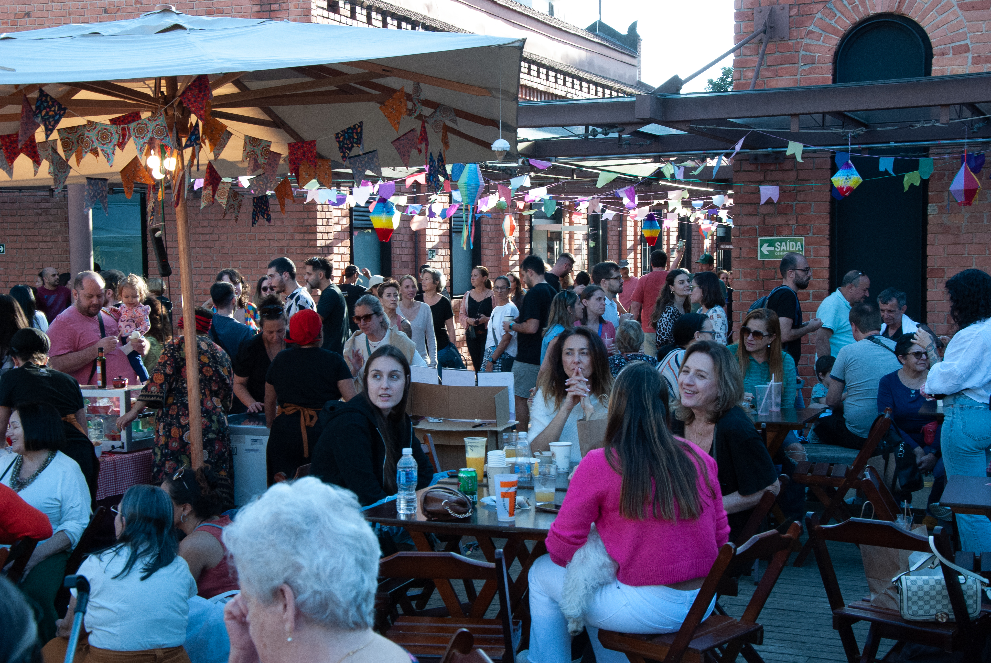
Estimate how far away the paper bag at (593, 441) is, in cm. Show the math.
Opposite edges: (582, 418), (582, 458)
Physical span ≈ 19.9 cm
Apparent span = 458 - 418 = 40 px
Focal length ≈ 840 px
Depth = focal length * physical span / apparent span = 840 * 19.9 / 40 = 417.9 cm
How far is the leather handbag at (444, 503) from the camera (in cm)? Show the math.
Opposite edges: (421, 505), (473, 506)
Physical span ≈ 21.6 cm
Apparent span = sqrt((473 - 421)^2 + (506 - 505)^2) = 52 px
Depth = focal length * physical span / apparent span = 840 * 21.6 / 52 = 348.9 cm
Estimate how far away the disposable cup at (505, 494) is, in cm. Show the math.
Opposite edges: (505, 474), (505, 521)
Physical span ≈ 19.5 cm
Apparent span = 521 - 474 = 47 px
Depth = focal length * physical span / apparent span = 840 * 19.5 / 47 = 348.5 cm
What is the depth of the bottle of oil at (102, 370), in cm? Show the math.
Opposite edges: (100, 347), (102, 388)
Physical span ≈ 28.8 cm
Apparent span = sqrt((102 - 100)^2 + (388 - 347)^2) = 41 px
Depth = focal length * physical span / apparent span = 840 * 28.8 / 41 = 590.0 cm
